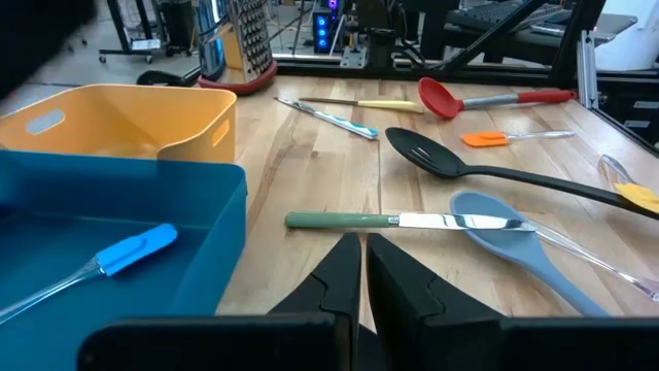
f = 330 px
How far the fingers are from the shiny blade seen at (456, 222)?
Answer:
7.5 in
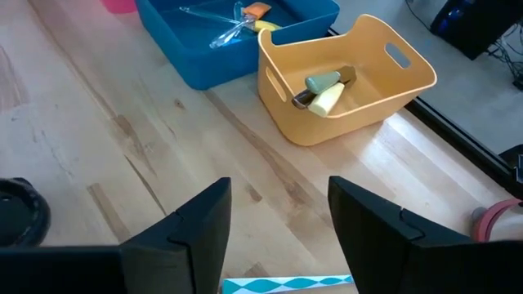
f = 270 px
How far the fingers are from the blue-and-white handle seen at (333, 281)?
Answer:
7.1 in
